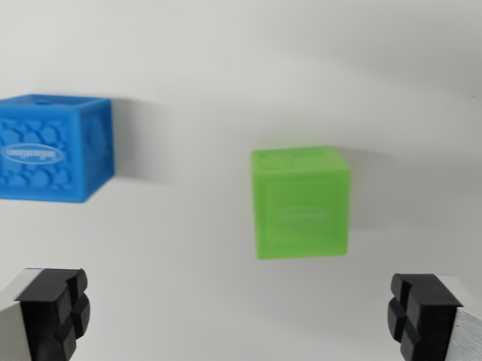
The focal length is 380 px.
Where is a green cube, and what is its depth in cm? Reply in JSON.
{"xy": [300, 183], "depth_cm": 21.0}
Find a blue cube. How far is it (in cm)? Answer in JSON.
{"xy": [56, 138], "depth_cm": 20.6}
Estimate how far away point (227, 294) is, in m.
0.291
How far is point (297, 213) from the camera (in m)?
0.215
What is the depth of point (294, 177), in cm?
20.9
